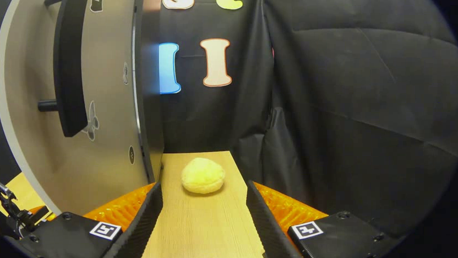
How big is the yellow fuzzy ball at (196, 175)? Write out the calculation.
Actual size ~ 14.5 cm
Endpoints: (181, 175), (224, 175)
Apparent size = 224 - 181 = 43 px
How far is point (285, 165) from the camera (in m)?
0.820
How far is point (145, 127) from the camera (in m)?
0.410
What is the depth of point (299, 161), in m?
0.752
